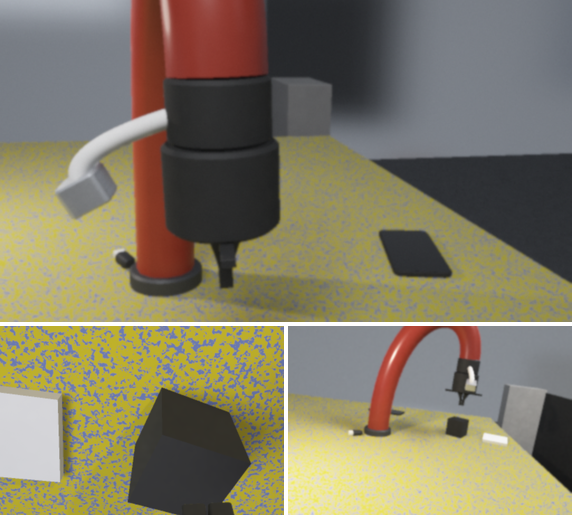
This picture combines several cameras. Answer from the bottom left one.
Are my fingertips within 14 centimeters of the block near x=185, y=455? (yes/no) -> yes
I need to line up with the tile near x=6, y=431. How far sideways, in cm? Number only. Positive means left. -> 14.4
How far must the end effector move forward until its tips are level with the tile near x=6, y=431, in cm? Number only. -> 11.0
